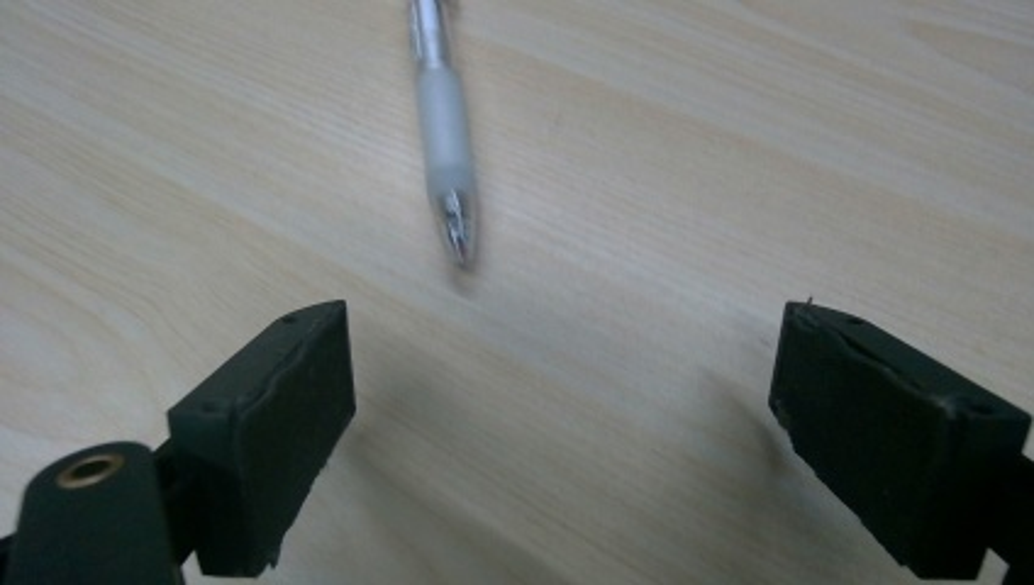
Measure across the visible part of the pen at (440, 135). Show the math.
True span ≈ 1.1 cm
Edge pixels: (423, 137), (469, 132)
Apparent span = sqrt((469 - 423)^2 + (137 - 132)^2) = 46 px
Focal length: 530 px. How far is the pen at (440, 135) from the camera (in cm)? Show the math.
Distance = focal length * true span / apparent span = 530 * 1.1 / 46 = 12.7 cm
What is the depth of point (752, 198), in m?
0.130
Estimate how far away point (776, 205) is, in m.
0.129
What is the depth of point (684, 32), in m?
0.154
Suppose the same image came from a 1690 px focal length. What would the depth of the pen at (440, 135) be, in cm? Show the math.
Distance = focal length * true span / apparent span = 1690 * 1.1 / 46 = 40.4 cm
